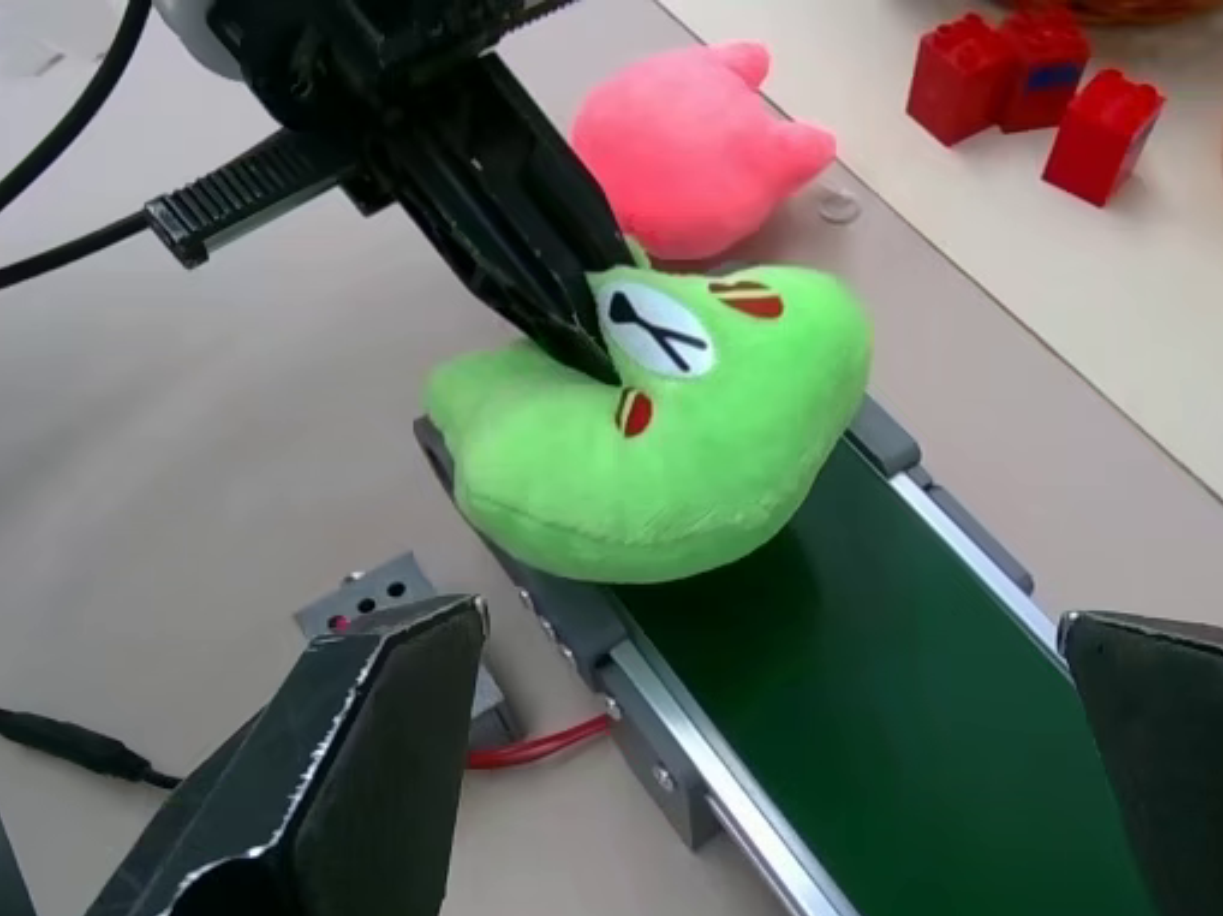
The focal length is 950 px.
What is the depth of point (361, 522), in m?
0.322
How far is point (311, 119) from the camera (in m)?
0.206
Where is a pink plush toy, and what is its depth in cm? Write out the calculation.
Pixel: (690, 157)
Opposite edges: (646, 60), (758, 228)
Apparent size = sqrt((758 - 646)**2 + (228 - 60)**2) = 202 px
Actual size ~ 8.1 cm
Depth = focal length * actual size / apparent size = 950 * 8.1 / 202 = 38.1 cm
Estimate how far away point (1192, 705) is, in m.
0.079
